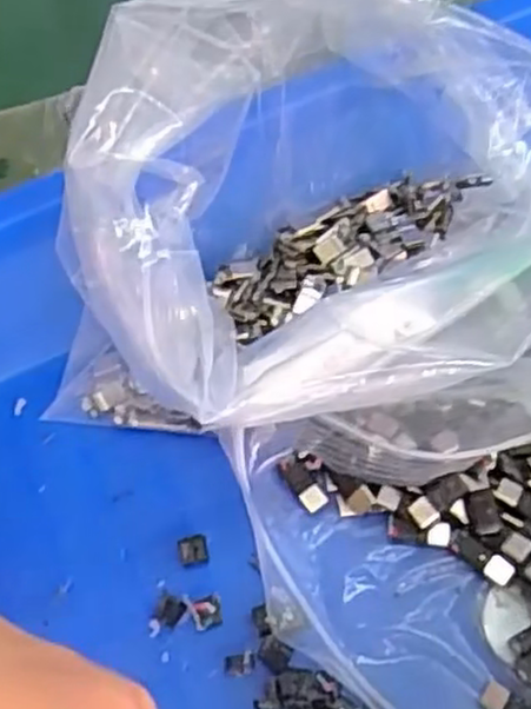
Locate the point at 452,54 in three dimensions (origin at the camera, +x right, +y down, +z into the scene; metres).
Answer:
(0.056, -0.090, 0.251)

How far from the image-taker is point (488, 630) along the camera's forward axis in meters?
0.272

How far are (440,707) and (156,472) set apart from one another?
117 mm

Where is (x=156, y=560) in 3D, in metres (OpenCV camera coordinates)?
(-0.036, 0.067, 0.294)

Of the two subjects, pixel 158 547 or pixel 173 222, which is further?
pixel 158 547

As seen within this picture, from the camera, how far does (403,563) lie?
0.931 ft

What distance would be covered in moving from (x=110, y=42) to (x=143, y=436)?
0.140m

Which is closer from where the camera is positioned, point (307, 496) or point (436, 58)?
point (436, 58)

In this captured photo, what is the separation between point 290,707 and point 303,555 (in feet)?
0.147

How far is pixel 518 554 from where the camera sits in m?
0.275

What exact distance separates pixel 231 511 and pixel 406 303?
9.5 cm

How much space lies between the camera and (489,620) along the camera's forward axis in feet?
0.898

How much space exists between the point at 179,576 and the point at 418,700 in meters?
0.083

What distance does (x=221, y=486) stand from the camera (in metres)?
0.303

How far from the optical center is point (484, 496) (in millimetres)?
281

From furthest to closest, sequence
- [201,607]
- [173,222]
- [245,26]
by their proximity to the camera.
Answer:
[201,607], [245,26], [173,222]

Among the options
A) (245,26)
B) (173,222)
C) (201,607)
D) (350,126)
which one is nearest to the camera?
(173,222)

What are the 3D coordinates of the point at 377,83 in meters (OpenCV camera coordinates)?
(0.039, -0.095, 0.295)

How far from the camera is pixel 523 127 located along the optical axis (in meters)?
0.256

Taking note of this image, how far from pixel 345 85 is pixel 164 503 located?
0.516 feet

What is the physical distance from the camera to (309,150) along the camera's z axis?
313 mm

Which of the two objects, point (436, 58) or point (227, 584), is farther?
point (227, 584)

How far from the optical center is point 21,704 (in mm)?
142
